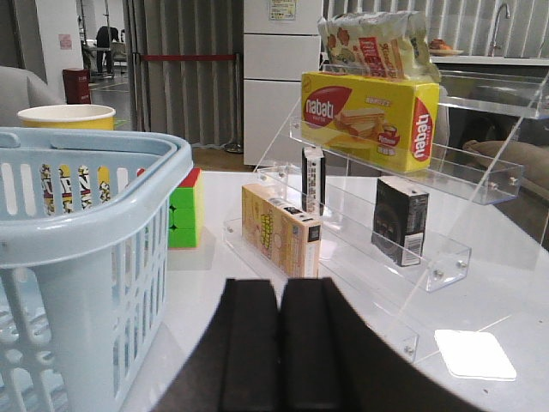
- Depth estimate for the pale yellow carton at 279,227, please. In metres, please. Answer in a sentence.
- The pale yellow carton at 279,227 has a depth from the camera of 0.503m.
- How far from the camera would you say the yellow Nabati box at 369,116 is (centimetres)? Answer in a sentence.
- Seen from the camera, the yellow Nabati box at 369,116 lies at a depth of 47.1cm.
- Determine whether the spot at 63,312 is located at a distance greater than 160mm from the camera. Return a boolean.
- true
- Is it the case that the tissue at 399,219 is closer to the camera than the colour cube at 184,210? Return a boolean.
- true
